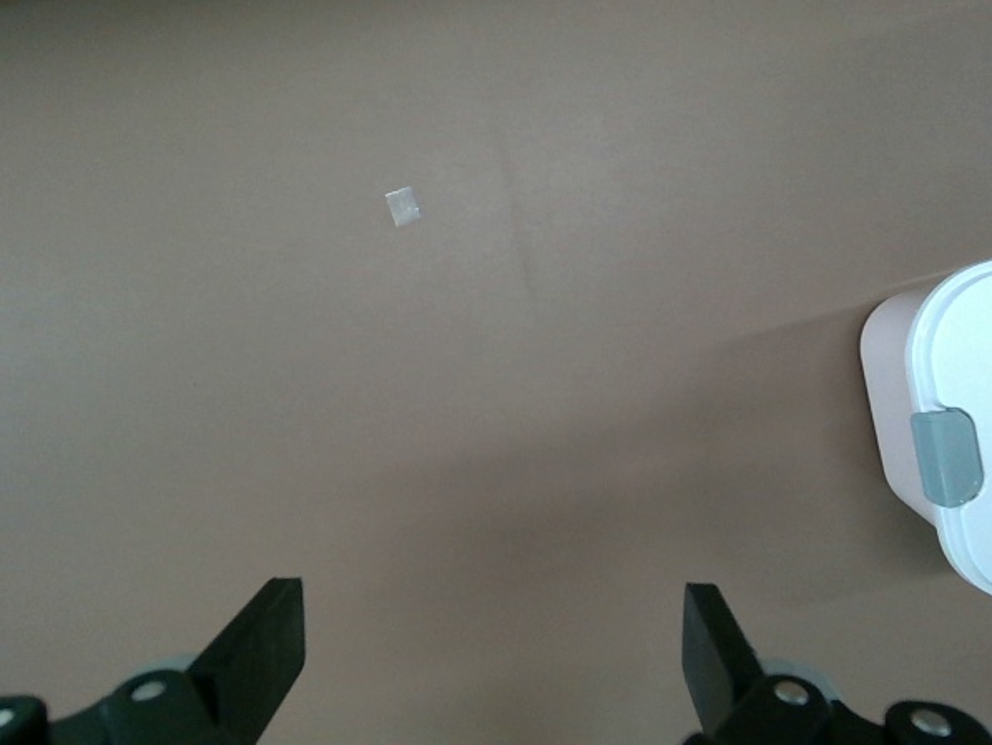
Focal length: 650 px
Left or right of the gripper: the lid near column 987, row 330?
Right, judging by the image.

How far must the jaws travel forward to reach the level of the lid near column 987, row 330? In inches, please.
9.8 in.

